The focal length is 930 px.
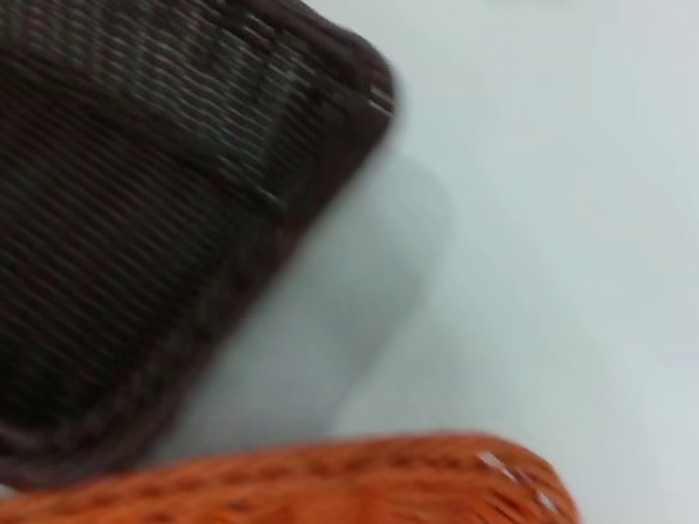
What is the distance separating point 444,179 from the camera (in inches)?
16.34

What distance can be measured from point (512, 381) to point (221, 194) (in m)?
0.149

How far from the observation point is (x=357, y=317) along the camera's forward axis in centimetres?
38.3

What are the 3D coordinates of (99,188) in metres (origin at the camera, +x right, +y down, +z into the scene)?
(-0.107, -0.032, 0.407)

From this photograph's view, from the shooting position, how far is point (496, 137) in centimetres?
42.7

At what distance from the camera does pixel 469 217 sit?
0.407m

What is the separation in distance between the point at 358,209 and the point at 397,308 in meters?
0.048

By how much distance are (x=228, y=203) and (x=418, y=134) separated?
0.092 metres

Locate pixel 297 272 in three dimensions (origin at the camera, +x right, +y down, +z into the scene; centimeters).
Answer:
(-2.2, 0.5, 38.9)

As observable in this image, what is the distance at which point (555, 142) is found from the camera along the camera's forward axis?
429 millimetres

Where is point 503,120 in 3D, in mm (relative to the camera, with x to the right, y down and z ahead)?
(71, -66, 432)

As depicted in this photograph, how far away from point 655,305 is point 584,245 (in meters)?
0.039

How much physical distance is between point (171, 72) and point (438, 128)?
0.394ft

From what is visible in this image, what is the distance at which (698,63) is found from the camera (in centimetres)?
45.7

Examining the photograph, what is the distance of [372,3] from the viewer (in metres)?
0.458

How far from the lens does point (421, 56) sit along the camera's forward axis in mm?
445

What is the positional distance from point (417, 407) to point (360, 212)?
8.9cm

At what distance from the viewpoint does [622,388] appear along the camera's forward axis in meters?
0.379
